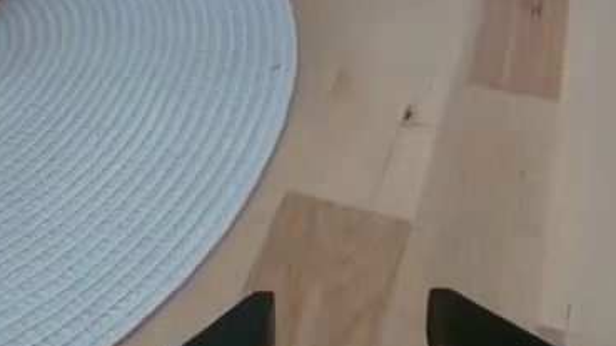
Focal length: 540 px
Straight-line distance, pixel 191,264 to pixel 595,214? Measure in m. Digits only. 0.145
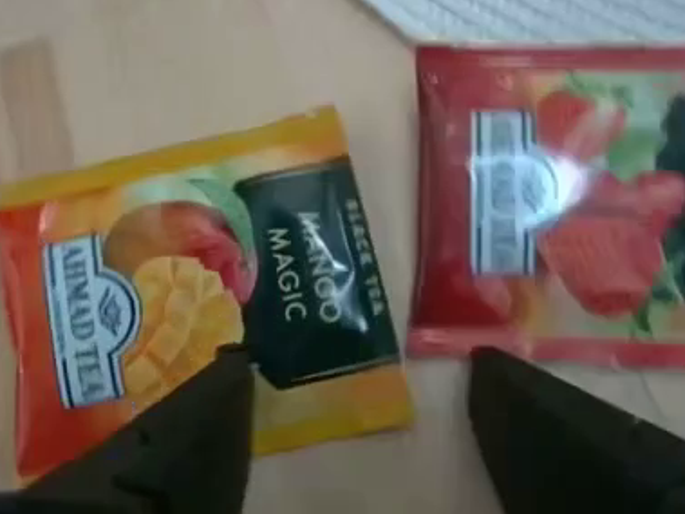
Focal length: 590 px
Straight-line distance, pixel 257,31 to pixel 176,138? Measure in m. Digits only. 0.029
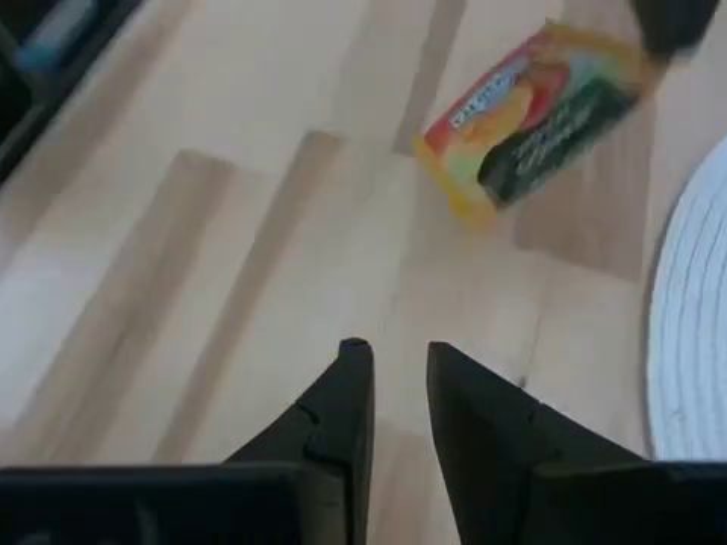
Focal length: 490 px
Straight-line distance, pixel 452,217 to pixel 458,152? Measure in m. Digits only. 0.028
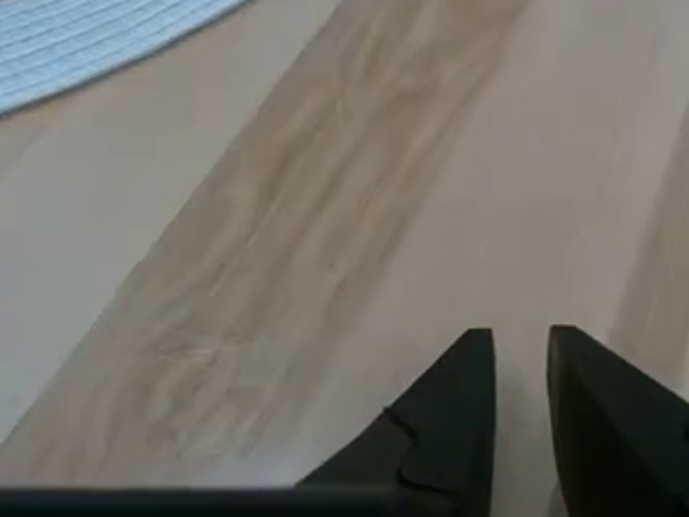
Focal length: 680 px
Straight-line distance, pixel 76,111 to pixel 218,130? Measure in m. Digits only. 0.037
